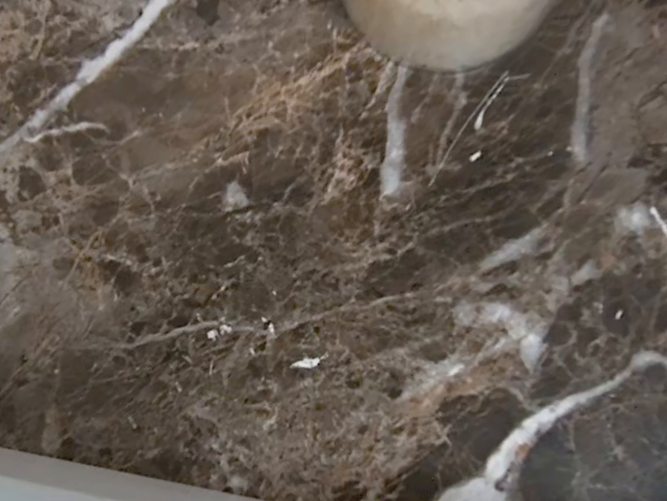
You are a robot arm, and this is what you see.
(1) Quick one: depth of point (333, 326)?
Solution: 0.181 metres
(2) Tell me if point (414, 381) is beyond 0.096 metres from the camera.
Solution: yep
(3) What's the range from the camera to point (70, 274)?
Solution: 0.185 metres
